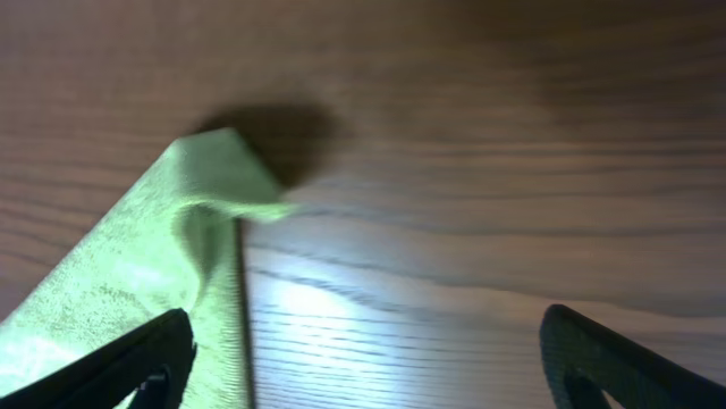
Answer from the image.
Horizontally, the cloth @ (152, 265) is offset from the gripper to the left.
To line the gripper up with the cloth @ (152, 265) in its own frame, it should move 0.119 meters left and 0.048 meters down.
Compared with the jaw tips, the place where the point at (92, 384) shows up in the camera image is lower.
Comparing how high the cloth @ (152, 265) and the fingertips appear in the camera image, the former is higher.
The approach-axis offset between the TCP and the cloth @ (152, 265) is 0.102 meters.
